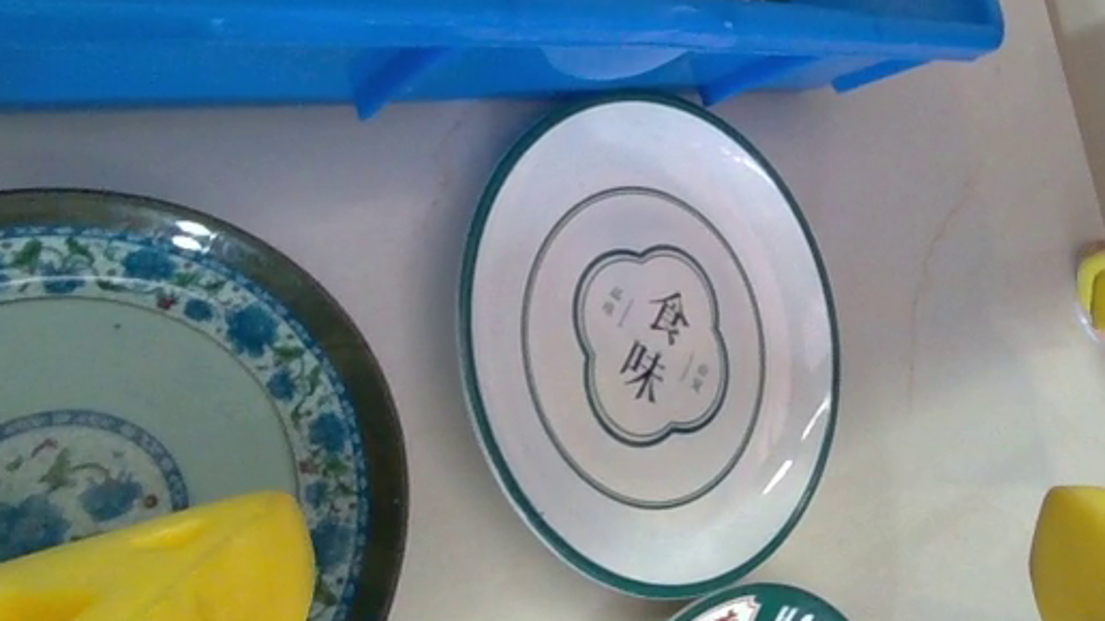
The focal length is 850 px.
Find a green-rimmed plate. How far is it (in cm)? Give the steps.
Position in the image: (647, 326)
Edge pixels: (648, 99), (648, 594)
Apparent size = 594 - 99 = 495 px
Actual size ~ 17.4 cm
Distance = focal length * actual size / apparent size = 850 * 17.4 / 495 = 29.9 cm
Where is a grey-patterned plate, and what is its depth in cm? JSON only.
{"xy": [163, 369], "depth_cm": 20.7}
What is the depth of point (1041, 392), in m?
0.518
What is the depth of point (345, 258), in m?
0.247
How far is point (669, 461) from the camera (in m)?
0.306
